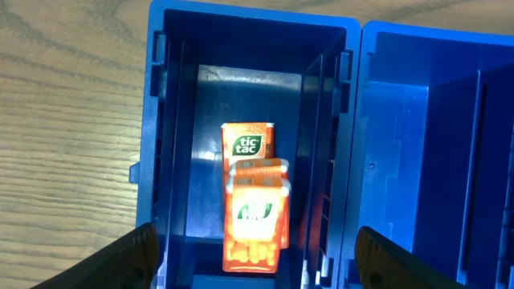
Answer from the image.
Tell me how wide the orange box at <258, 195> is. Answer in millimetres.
33 millimetres
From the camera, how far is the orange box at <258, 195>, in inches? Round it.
6 inches
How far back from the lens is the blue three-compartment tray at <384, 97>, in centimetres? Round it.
20 centimetres
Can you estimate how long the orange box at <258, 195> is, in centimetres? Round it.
6 centimetres
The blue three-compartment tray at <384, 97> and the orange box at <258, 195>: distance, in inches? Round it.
5 inches
